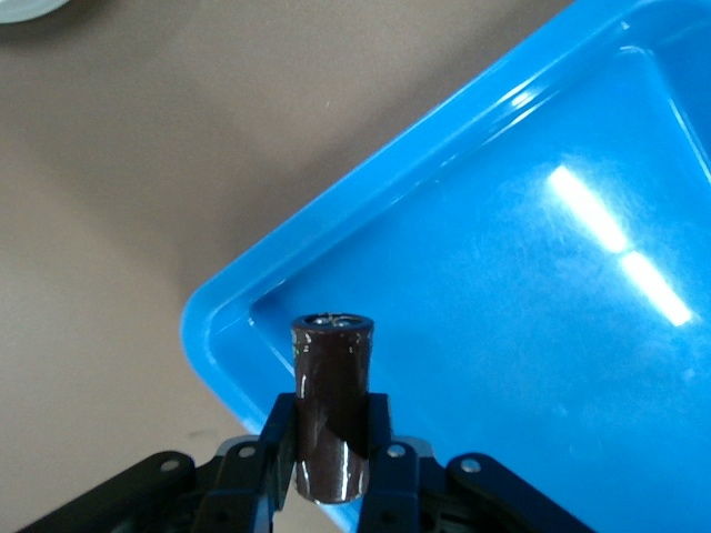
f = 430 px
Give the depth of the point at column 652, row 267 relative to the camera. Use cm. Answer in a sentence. From where the picture was taken, the point at column 652, row 267 is about 19.4cm away.
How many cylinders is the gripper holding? The gripper is holding one cylinder.
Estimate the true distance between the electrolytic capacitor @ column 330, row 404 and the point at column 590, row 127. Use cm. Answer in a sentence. The segment joining the electrolytic capacitor @ column 330, row 404 and the point at column 590, row 127 has a length of 15.1cm.
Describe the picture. A black robotic gripper holds a shiny dark brown cylinder near the corner of a blue plastic tray on a beige surface.
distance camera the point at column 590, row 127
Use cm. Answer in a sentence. Seen from the camera, the point at column 590, row 127 lies at a depth of 17.6cm.
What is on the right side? A blue plastic tray
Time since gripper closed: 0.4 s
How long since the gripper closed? 0.4 s
